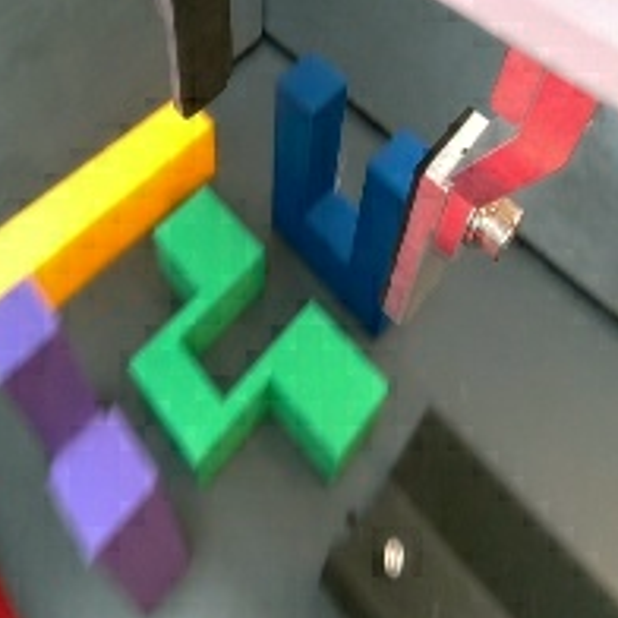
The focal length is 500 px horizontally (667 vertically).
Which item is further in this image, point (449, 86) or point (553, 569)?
point (449, 86)

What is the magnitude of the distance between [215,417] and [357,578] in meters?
0.095

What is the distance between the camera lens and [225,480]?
282 millimetres

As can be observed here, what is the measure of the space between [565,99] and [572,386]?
0.912ft

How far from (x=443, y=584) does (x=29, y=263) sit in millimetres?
272

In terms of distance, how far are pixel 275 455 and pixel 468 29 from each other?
266 millimetres

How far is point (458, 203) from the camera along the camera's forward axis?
0.113m

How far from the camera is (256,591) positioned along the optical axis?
260mm

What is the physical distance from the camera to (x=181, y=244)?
0.311m

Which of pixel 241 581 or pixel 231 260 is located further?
pixel 231 260

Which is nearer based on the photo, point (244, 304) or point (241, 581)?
point (241, 581)

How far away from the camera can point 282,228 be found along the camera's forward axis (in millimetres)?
351

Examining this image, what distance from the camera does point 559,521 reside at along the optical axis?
0.291 meters

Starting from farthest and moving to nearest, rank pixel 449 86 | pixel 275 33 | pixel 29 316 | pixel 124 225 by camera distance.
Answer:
pixel 275 33 → pixel 449 86 → pixel 124 225 → pixel 29 316

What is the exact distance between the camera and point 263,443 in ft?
0.963

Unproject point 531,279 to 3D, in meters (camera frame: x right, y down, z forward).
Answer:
(0.155, -0.016, 0.361)

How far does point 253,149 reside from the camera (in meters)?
0.396

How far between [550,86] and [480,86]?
1.020 feet

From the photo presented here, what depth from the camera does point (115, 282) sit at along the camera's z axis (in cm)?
33.1

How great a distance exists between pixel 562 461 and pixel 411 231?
0.234 metres

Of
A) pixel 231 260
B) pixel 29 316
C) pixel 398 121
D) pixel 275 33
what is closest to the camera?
pixel 29 316

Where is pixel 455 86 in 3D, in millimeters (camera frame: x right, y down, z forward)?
(111, -127, 380)

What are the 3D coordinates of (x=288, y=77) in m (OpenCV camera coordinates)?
(-0.012, -0.101, 0.282)
